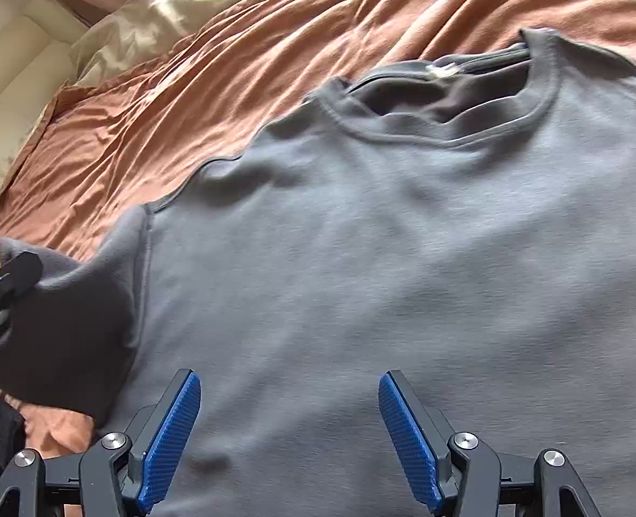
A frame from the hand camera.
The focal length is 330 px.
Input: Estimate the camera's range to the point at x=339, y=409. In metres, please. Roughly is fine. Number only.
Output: 0.15
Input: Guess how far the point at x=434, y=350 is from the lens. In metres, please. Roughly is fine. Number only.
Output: 0.15
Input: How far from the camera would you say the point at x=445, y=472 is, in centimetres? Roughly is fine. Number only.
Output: 7
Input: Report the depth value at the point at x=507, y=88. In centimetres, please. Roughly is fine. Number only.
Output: 19
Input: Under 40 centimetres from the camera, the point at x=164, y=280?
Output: yes
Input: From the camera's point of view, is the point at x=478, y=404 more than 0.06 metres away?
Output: yes
